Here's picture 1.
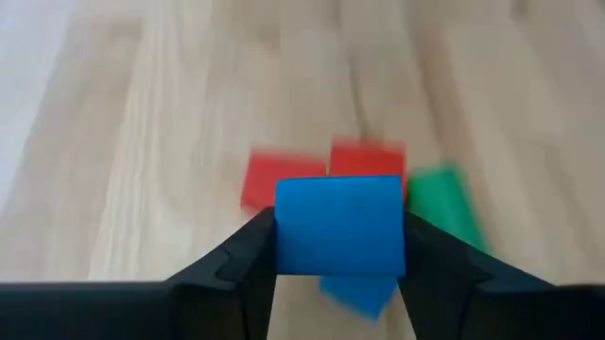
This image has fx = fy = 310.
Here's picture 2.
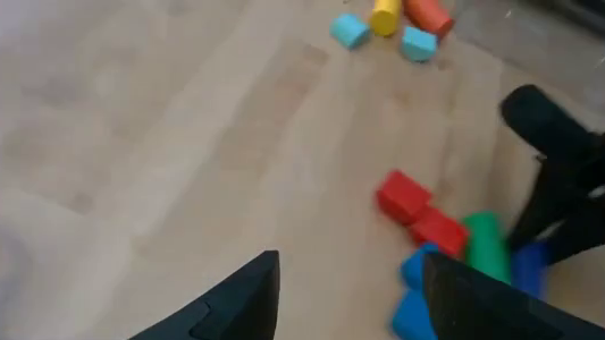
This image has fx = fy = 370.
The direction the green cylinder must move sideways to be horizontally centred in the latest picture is left.
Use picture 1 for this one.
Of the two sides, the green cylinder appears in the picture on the right.
